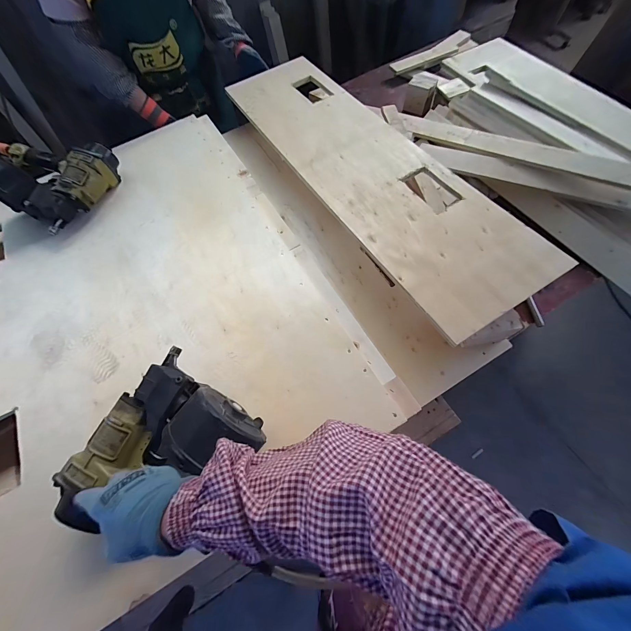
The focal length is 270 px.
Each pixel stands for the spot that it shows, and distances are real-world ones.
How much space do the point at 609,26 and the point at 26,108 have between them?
116.12 inches

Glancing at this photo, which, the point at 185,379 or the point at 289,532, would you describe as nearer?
the point at 289,532

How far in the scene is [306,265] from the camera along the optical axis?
0.627m

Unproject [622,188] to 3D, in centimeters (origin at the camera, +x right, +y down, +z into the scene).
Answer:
(78.0, -32.2, 69.4)

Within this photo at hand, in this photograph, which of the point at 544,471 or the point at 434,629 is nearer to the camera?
the point at 434,629

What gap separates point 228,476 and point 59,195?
84.5cm

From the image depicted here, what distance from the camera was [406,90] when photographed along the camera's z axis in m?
1.054

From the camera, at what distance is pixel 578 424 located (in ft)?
3.972

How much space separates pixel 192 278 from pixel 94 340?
237 mm

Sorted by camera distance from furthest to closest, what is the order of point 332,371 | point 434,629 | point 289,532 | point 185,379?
point 332,371, point 185,379, point 289,532, point 434,629

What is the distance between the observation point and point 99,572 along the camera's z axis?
40.1 centimetres

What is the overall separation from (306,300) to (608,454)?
58.23 inches

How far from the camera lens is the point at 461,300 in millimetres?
536

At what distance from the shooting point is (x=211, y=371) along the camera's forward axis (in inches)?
20.51

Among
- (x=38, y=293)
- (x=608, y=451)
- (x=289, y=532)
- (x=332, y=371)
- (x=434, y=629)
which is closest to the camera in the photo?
(x=434, y=629)

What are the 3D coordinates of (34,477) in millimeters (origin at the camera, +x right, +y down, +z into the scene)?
(-486, 279, 471)

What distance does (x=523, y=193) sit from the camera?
0.806m

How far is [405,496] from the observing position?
18.7 centimetres

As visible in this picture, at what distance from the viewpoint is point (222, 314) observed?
0.583 m

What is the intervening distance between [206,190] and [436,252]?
60.2 cm

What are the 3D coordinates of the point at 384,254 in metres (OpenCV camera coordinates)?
(0.151, -0.133, 0.596)

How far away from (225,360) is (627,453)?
5.333 ft
